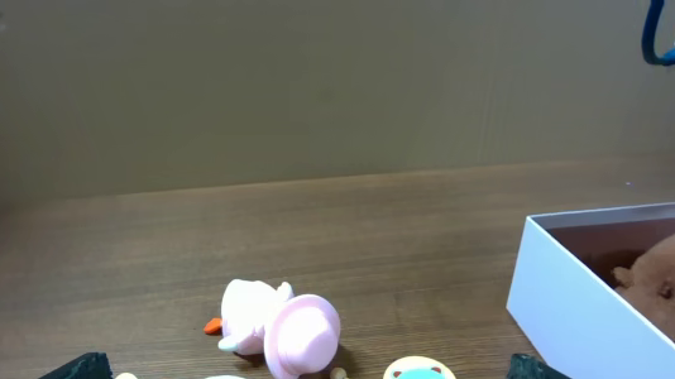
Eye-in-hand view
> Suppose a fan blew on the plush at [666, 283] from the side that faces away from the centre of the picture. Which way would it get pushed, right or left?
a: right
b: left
b: left
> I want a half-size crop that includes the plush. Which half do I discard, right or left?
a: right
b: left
b: left
